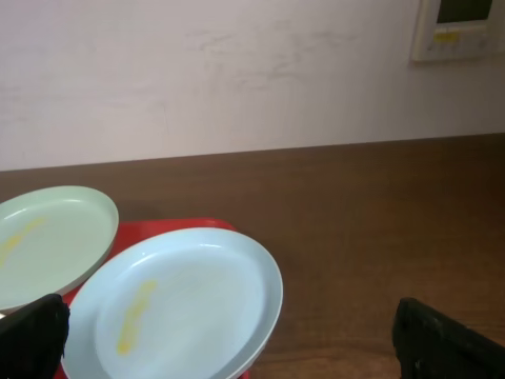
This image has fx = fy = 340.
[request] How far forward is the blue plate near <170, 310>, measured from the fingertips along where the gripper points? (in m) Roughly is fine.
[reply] In the gripper's forward direction, the gap from the tips to the blue plate near <170, 310> measures 0.16 meters.
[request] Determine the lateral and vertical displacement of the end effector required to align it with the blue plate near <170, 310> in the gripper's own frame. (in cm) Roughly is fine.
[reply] The sideways and vertical offset from the gripper's axis to the blue plate near <170, 310> is 5 centimeters left and 15 centimeters down.
